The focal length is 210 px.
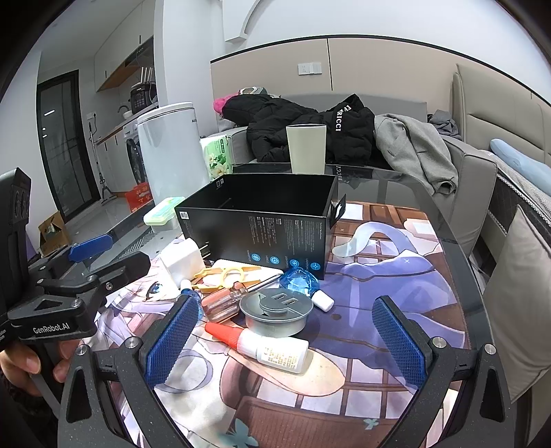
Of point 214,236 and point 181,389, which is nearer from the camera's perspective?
point 181,389

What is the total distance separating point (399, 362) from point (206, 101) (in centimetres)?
195.6

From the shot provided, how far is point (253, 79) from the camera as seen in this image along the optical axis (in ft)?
4.28

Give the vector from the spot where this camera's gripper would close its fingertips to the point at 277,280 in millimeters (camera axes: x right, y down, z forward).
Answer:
(-9, 4, 76)

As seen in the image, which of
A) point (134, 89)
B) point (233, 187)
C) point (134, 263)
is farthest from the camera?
point (134, 89)

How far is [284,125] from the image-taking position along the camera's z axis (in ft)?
3.31

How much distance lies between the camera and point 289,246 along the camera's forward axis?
0.662 ft

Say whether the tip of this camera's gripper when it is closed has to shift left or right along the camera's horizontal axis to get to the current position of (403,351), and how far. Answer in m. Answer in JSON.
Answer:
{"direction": "right", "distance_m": 0.048}

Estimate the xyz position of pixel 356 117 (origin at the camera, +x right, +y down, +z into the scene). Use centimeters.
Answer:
(28.5, -48.2, 70.9)

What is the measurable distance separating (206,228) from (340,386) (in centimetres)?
20.2

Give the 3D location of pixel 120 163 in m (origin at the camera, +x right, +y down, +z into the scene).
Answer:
(-1.914, -0.866, 1.773)

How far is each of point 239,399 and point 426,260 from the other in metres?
0.25

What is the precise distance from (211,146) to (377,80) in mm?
1267

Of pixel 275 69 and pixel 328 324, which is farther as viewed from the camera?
pixel 275 69

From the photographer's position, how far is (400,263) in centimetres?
22.1

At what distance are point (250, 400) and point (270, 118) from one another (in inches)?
45.25

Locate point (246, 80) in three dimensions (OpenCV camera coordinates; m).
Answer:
(-0.315, -1.268, 1.325)

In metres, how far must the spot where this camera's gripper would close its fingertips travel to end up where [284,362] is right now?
0.05

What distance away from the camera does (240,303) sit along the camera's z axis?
0.16m

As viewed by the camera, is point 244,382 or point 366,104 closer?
point 244,382

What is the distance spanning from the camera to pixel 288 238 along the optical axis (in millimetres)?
197

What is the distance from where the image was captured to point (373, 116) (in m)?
0.72

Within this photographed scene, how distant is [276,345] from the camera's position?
137mm

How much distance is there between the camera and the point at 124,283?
106mm

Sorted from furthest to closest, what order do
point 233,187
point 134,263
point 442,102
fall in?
point 442,102, point 233,187, point 134,263

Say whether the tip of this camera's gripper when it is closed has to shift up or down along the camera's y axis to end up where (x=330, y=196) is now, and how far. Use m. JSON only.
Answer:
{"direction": "up", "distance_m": 0.080}

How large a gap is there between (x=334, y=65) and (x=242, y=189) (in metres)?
1.40
